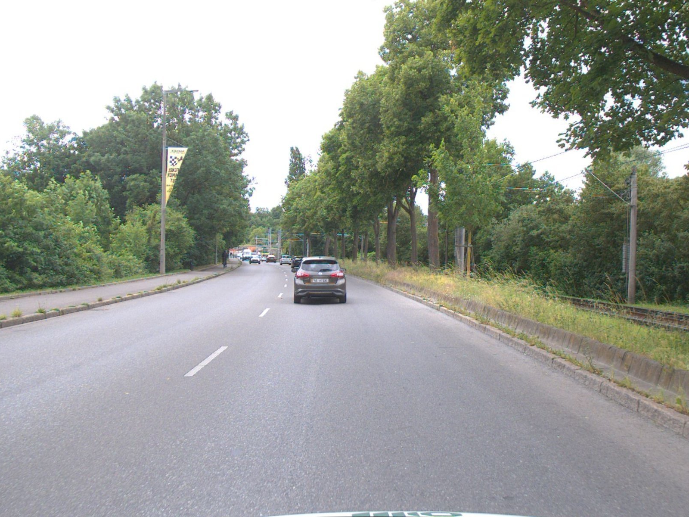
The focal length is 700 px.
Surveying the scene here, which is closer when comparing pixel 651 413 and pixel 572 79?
pixel 651 413

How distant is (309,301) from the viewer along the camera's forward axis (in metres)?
24.3

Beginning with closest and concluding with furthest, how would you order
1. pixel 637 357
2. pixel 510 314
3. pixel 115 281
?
1. pixel 637 357
2. pixel 510 314
3. pixel 115 281

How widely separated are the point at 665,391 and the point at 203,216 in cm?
5722

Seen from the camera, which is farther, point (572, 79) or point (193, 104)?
point (193, 104)

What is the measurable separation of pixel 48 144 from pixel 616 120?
67.4m

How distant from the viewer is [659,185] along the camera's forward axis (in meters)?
39.3

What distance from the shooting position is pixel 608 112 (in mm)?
13434

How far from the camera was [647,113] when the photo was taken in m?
11.1

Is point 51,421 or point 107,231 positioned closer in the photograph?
point 51,421

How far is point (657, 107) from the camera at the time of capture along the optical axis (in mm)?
11795

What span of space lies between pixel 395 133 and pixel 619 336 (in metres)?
24.7

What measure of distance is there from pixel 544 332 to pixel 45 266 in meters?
19.2

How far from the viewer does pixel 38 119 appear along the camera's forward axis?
69933 millimetres

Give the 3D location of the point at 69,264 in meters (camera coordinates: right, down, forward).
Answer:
(-10.80, 0.21, 27.76)

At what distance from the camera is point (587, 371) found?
8.63 meters

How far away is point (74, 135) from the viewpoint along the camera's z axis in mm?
69537

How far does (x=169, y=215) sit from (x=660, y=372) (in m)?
46.1

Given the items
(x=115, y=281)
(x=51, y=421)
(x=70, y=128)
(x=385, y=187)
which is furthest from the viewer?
(x=70, y=128)

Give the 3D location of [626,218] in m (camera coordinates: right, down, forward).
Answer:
(18.62, -2.50, 45.16)

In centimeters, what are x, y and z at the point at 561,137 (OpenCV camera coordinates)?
(401, -213, 1271)

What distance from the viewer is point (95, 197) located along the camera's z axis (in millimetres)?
38561

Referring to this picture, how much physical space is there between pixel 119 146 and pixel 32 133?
1086cm
